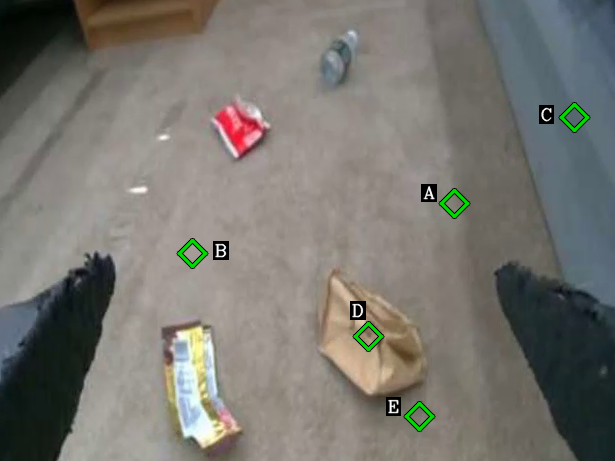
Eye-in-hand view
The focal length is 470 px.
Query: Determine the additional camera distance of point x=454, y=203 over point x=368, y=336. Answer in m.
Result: 0.225
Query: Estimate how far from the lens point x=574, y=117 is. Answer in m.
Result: 0.579
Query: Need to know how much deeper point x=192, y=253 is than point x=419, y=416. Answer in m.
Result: 0.250
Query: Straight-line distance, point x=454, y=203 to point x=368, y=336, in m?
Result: 0.315
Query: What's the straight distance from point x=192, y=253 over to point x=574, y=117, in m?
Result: 0.594
